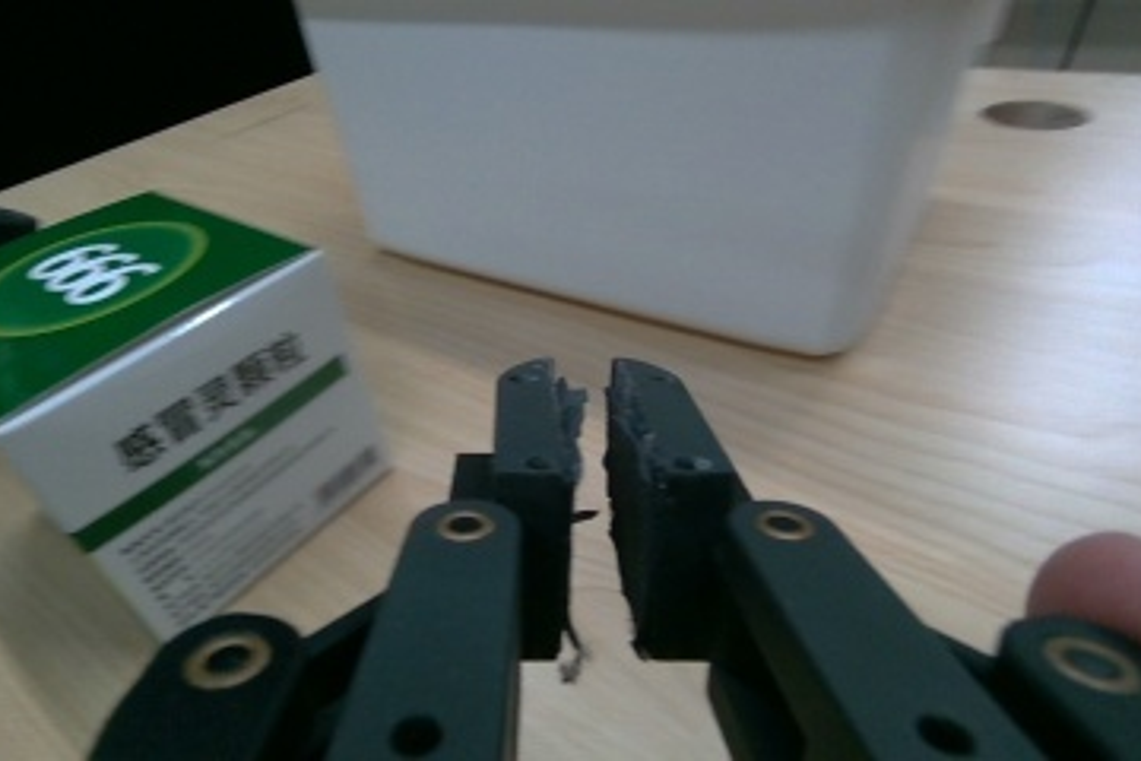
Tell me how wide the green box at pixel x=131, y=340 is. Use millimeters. 71 mm.
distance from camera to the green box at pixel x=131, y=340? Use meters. 0.134 m.
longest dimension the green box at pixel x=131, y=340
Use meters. 0.104 m.
